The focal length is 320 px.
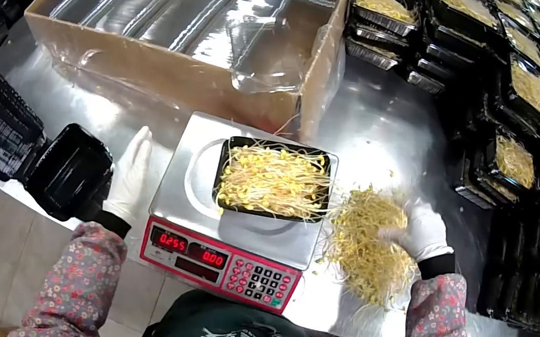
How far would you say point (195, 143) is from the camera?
56.4 centimetres

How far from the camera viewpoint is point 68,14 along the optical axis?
58.4 cm

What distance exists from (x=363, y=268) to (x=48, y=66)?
100.4cm

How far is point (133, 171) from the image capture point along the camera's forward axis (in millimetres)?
406

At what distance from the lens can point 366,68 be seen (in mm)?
840

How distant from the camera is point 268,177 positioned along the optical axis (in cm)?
48.3

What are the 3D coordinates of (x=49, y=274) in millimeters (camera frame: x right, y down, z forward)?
(-281, 143, 322)

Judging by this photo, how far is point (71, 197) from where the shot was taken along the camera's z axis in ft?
1.893

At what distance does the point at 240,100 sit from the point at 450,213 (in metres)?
0.583

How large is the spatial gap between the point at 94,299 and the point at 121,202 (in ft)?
0.455

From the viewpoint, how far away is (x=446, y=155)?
76.9 cm

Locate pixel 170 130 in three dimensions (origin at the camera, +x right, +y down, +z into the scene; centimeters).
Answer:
(-23.3, -9.1, 71.8)

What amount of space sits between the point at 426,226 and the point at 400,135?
39.1cm

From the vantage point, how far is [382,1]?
654mm

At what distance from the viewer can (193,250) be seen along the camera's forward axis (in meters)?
0.549

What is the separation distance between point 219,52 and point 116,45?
0.217 m

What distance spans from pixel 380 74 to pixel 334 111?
20.7cm

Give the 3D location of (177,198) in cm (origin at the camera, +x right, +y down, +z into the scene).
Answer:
(-16.3, 5.4, 54.0)
